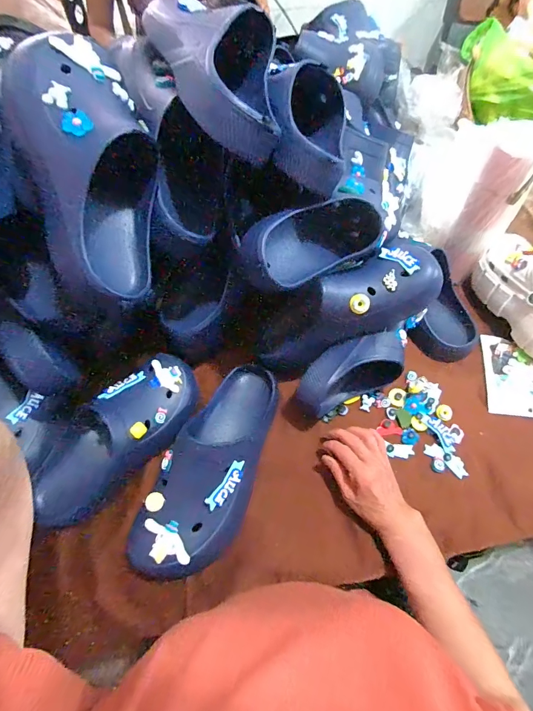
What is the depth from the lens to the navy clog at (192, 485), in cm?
48.2
